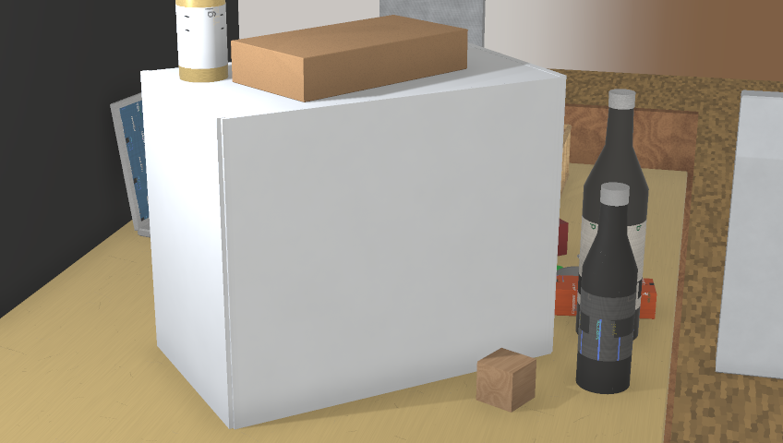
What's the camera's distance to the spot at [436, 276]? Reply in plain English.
Somewhere near 1.40 m.
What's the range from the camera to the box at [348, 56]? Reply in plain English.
It's roughly 1.32 m from the lens.
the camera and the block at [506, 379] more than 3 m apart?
No.
